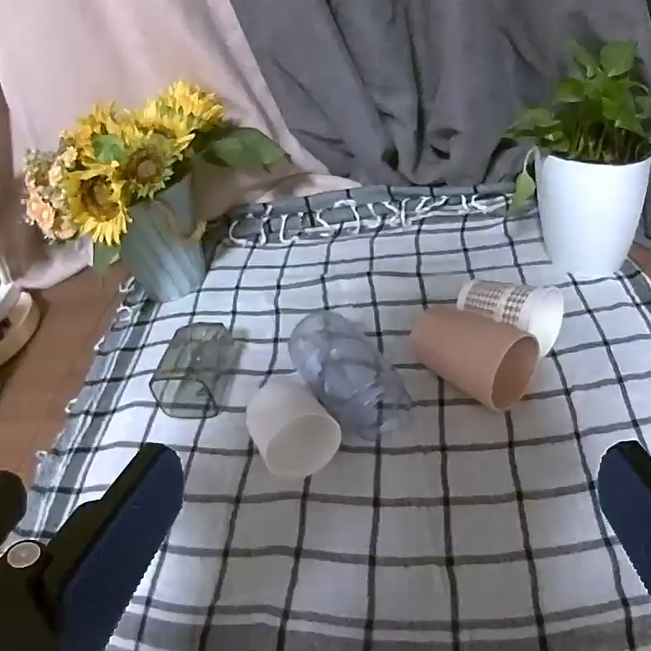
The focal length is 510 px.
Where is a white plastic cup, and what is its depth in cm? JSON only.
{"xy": [531, 309], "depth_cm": 45.5}
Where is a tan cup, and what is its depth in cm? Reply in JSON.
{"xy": [485, 357], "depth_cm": 41.6}
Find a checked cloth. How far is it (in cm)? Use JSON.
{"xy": [448, 569], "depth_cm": 32.8}
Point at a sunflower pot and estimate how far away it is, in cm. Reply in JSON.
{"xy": [160, 245], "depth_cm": 59.7}
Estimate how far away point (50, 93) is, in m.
0.560
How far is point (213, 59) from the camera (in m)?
0.595
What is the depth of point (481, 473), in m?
0.392
